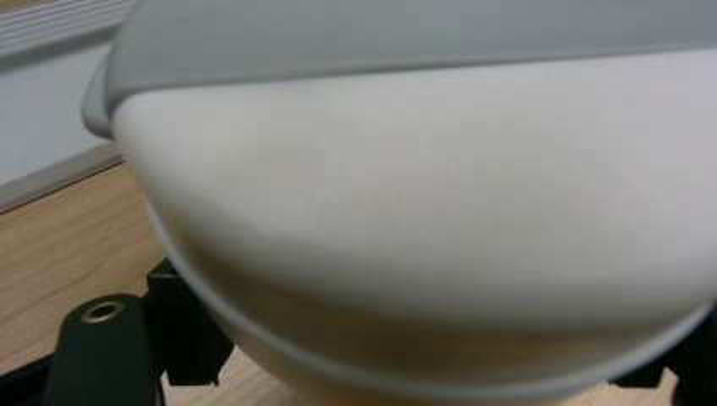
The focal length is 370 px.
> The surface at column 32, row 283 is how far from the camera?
14 centimetres
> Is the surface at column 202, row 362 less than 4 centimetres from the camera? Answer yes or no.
no
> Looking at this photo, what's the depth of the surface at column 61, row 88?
19 centimetres
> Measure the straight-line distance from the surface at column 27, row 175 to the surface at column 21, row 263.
4 centimetres
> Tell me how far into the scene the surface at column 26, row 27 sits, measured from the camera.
22 centimetres
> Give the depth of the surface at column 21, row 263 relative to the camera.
15 centimetres
